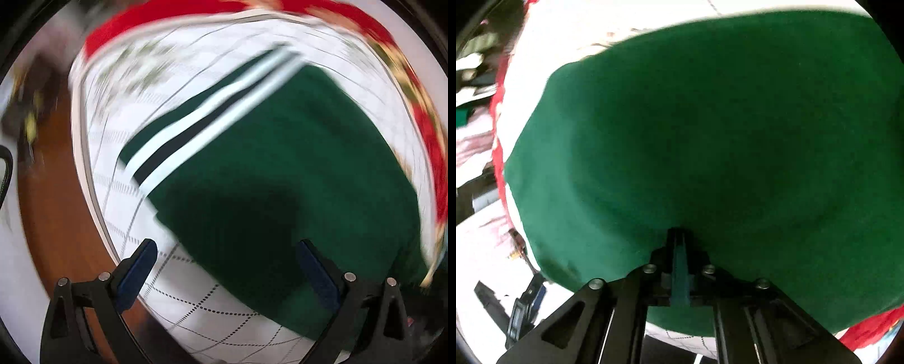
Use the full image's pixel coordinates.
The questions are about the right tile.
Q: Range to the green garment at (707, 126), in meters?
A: 0.105 m
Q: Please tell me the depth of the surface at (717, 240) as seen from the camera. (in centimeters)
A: 11.8 cm
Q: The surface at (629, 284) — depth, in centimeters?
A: 6.8 cm
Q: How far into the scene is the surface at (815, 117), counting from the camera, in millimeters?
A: 86 mm
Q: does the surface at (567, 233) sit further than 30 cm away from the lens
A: No
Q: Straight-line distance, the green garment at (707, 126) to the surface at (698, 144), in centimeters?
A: 1.4 cm
